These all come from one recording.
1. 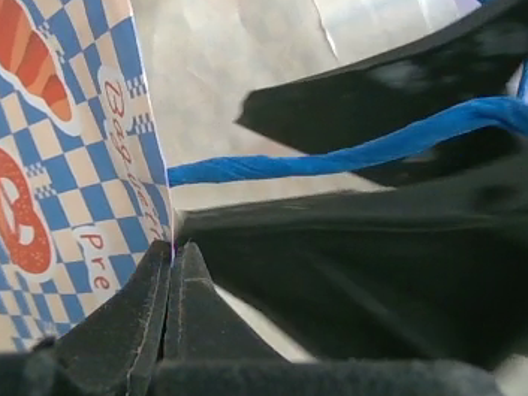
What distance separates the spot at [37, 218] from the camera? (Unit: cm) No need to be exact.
20
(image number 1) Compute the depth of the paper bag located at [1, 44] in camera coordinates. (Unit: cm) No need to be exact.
17
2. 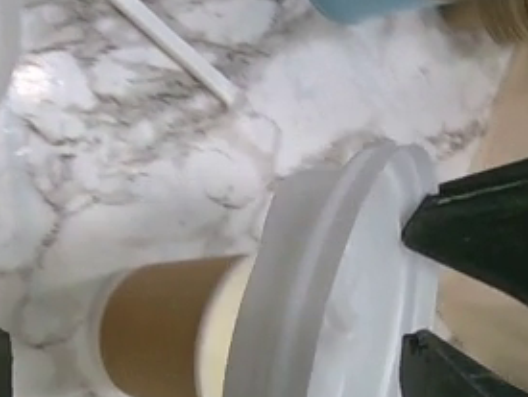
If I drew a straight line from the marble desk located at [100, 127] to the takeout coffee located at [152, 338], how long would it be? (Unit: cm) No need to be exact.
11
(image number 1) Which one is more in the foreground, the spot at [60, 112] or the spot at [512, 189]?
spot at [512, 189]
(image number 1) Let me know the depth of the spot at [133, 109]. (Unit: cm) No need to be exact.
14
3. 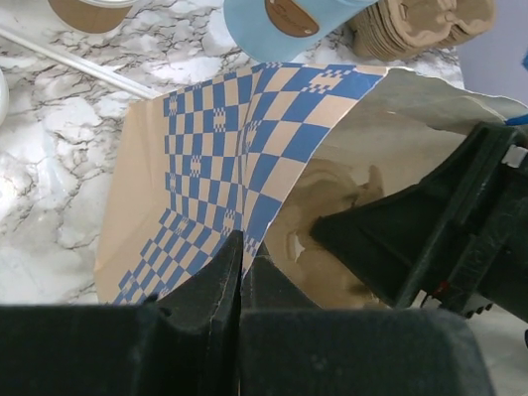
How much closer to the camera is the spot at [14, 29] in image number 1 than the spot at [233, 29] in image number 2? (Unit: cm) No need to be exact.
26
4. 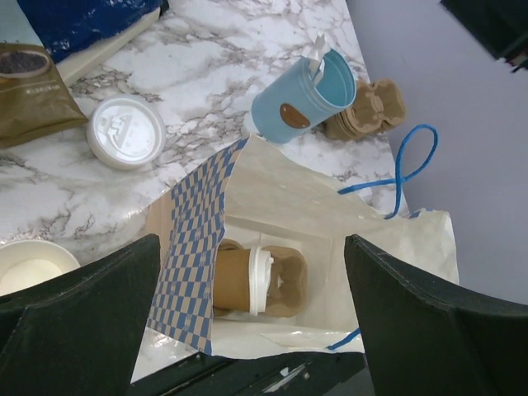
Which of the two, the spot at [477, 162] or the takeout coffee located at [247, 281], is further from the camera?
spot at [477, 162]
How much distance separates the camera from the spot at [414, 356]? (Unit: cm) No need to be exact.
8
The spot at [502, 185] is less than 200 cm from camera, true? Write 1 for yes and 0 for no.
1
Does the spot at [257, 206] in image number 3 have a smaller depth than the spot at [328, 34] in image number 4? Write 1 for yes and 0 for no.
1
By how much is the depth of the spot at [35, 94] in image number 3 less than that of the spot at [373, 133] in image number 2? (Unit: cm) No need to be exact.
19
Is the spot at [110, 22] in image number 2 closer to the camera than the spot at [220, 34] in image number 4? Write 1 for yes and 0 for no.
1
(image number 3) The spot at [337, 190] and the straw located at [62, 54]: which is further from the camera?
straw located at [62, 54]
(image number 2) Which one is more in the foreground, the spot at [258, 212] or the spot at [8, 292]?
spot at [8, 292]
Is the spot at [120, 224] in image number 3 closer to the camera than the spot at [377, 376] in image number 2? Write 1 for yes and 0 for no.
0
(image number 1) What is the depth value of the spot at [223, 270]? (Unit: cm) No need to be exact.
15
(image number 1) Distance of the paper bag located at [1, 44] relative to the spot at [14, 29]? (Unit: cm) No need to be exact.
1
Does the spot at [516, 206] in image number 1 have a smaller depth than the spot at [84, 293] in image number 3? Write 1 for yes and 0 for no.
1
